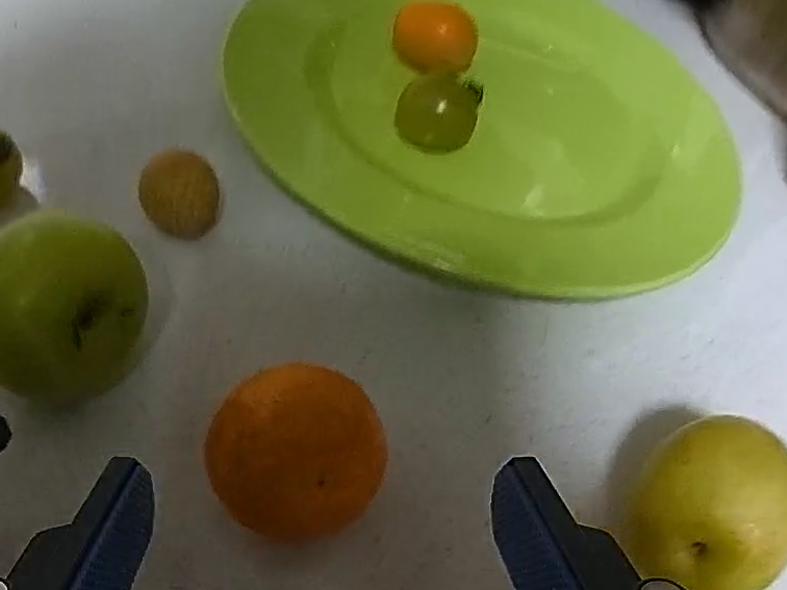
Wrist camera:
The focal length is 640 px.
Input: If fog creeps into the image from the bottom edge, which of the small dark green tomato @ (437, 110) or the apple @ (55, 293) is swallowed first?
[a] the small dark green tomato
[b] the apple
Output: [b]
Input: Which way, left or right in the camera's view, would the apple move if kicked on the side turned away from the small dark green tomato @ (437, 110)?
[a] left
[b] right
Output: [b]
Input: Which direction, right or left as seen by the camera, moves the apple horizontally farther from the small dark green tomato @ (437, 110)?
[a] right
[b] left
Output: [b]
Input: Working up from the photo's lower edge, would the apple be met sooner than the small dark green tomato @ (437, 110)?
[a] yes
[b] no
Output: [a]
